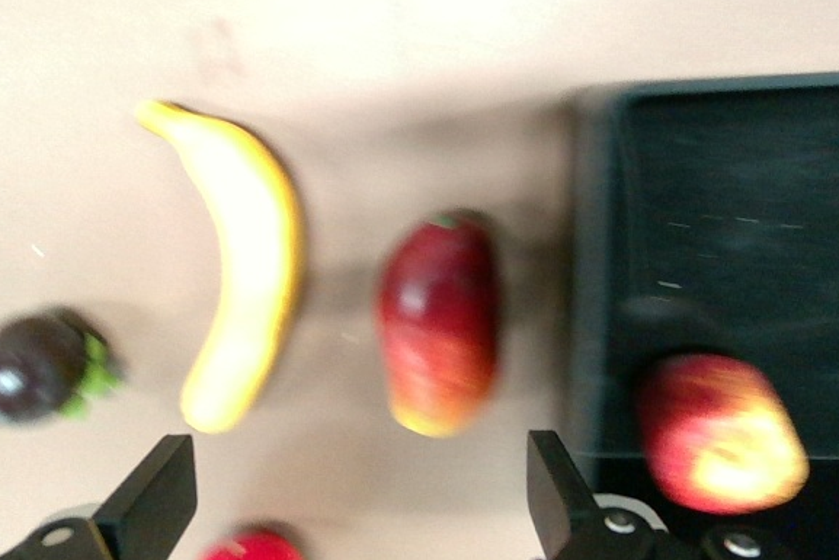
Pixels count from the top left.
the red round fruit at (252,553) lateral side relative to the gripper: left
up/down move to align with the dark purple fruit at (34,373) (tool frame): 0.026 m down
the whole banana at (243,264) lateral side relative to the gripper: left
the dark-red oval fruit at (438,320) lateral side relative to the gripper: right
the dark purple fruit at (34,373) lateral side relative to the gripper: left
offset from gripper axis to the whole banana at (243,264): 0.072 m left; 0.034 m up
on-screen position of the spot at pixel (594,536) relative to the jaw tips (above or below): below
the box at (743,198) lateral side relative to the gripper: right
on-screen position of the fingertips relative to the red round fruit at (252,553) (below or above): above
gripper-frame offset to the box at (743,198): 0.185 m right; 0.068 m up; 0.127 m forward
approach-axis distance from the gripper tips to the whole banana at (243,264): 0.133 m
